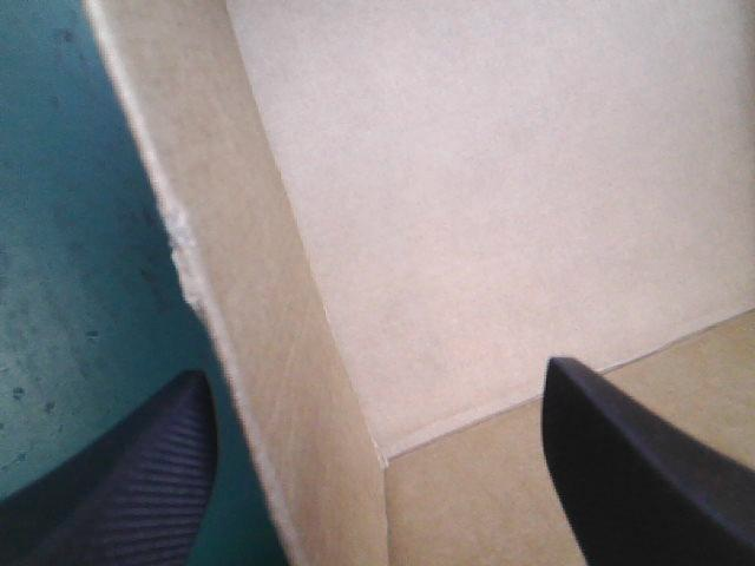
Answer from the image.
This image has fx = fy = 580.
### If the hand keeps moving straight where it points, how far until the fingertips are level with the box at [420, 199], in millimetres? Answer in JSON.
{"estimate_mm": 102}

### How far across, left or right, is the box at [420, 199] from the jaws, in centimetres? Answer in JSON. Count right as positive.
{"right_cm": 1.7}

